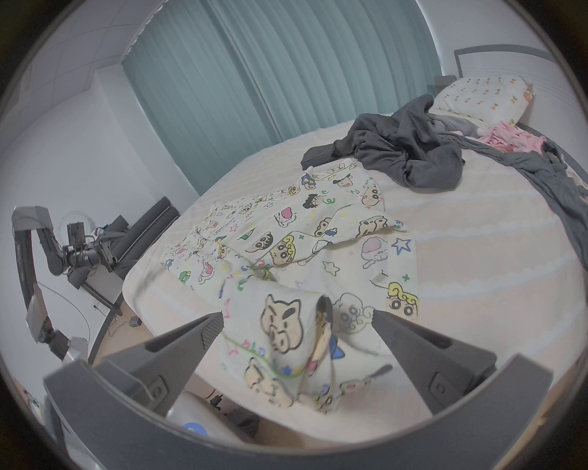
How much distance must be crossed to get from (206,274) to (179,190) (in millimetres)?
2427

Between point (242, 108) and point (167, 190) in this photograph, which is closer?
point (242, 108)

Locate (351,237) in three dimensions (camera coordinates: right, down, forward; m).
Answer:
(0.075, 0.003, 0.200)

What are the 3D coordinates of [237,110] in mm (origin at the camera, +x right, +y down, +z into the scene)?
(-587, -1299, 1334)

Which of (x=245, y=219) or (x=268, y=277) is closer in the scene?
(x=268, y=277)

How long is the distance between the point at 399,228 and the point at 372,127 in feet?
0.970

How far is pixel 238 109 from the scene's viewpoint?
52.05 inches

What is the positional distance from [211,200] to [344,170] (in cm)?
65.9

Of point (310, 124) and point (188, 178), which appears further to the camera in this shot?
point (188, 178)

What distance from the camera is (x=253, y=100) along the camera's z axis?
4.061 feet

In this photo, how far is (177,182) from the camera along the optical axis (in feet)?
6.391

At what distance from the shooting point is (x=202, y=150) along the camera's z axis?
1735mm

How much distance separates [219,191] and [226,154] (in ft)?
4.203

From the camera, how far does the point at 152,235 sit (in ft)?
5.274

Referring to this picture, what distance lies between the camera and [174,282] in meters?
0.311

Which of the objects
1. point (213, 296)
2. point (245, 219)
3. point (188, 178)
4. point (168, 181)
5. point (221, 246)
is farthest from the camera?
point (188, 178)

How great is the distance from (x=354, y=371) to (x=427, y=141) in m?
0.398

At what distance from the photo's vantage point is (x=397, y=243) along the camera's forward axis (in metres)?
0.178

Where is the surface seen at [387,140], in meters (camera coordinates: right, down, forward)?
(0.211, -0.215, 0.292)

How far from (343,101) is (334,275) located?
158.5cm

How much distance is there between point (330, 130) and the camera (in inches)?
35.63

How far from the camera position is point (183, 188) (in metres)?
2.049

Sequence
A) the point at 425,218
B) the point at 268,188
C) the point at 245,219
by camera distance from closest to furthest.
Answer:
1. the point at 425,218
2. the point at 245,219
3. the point at 268,188
